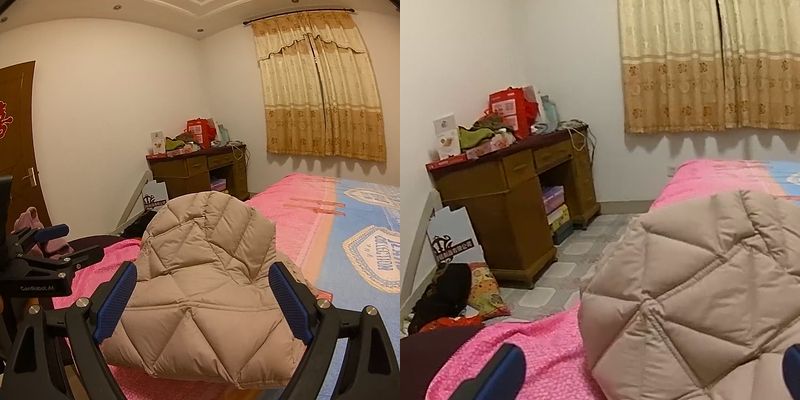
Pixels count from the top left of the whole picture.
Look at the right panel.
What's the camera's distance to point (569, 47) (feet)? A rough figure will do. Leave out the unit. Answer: 7
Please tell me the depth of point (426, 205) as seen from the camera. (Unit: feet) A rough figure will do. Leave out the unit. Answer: 5
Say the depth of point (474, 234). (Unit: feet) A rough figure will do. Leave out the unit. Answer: 5
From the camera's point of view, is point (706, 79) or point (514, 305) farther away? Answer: point (706, 79)
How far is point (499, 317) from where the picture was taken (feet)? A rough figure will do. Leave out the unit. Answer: 5
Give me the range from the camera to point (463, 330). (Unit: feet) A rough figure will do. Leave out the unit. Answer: 1
